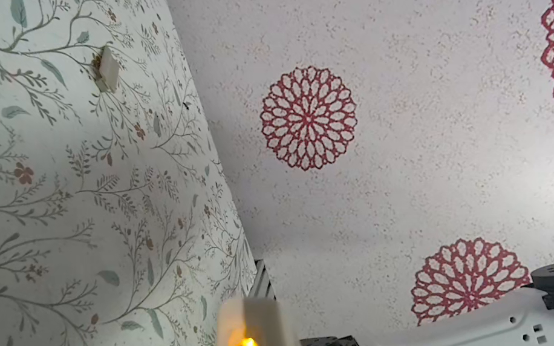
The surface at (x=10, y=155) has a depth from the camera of 24.3 cm.
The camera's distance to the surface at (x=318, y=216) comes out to 74.4 cm.
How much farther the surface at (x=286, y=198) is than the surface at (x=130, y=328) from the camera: 43.9 cm.
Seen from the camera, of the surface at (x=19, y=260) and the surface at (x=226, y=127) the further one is the surface at (x=226, y=127).
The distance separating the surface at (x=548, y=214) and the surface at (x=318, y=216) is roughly 39.5 cm.
